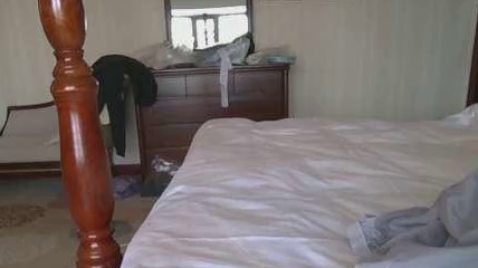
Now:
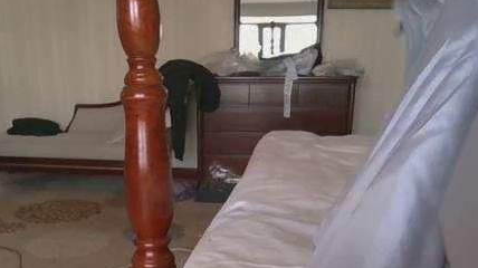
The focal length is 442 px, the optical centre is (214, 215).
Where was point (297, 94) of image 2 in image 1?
[233, 83]
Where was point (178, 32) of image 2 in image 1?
[110, 28]
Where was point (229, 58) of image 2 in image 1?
[163, 51]
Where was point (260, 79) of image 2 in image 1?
[196, 70]
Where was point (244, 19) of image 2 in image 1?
[175, 12]
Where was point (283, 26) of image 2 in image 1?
[215, 17]
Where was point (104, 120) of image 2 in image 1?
[39, 121]
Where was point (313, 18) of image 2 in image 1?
[243, 8]
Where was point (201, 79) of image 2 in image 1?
[137, 74]
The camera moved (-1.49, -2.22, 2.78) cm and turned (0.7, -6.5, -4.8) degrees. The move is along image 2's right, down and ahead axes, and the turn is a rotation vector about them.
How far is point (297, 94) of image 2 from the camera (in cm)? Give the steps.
In image 1: (233, 83)
Lens distortion: small
Corrected for the turn = (233, 83) rotated by (-0.7, 6.5, 4.8) degrees = (294, 91)
Disparity in x = 294 - 297 = -3 px, too small to triangulate
Depth by eye ≈ 323.1 cm
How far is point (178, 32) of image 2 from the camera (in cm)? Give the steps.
In image 1: (110, 28)
Lens distortion: small
Corrected for the turn = (110, 28) rotated by (-0.7, 6.5, 4.8) degrees = (177, 32)
Disparity in x = 177 - 178 = -1 px, too small to triangulate
Depth by eye ≈ 370.4 cm
